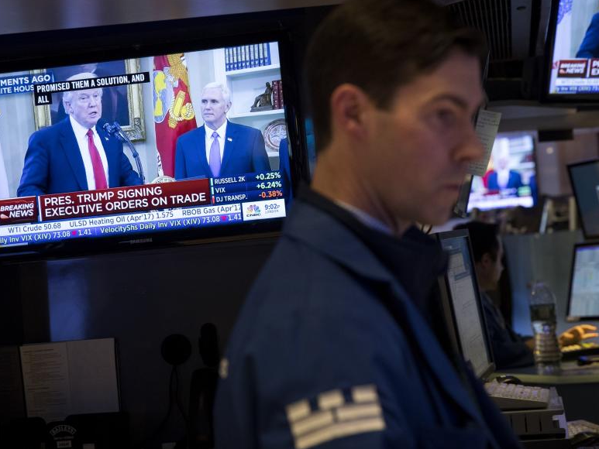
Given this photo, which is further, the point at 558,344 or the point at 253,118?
the point at 558,344

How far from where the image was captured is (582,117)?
15.6ft

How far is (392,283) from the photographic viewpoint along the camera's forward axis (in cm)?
80

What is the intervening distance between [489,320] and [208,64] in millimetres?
2144

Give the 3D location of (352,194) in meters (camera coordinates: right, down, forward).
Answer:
(0.06, -0.03, 0.86)

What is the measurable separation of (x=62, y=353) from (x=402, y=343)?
77.5 inches

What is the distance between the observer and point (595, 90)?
149 inches

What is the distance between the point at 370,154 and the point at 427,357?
0.69ft

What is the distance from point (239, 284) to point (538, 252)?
3492 mm

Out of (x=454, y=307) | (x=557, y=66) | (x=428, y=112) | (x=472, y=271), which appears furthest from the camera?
(x=557, y=66)

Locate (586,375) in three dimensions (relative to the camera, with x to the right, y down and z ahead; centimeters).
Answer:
(126, 66, 356)

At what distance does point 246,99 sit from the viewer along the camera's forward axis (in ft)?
7.52

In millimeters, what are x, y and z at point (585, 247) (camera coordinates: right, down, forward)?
(1644, 131, 4680)

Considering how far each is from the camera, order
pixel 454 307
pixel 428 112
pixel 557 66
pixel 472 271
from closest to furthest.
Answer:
pixel 428 112 → pixel 454 307 → pixel 472 271 → pixel 557 66

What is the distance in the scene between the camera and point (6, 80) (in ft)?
7.82

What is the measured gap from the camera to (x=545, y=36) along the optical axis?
11.9 feet

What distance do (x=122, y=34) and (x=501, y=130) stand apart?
3.24m

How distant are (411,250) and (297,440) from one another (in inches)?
10.3

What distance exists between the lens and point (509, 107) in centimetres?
435

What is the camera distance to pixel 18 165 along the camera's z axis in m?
2.37

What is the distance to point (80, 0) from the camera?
203 cm

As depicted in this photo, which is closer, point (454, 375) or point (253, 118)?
point (454, 375)

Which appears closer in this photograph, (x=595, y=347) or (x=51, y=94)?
(x=51, y=94)
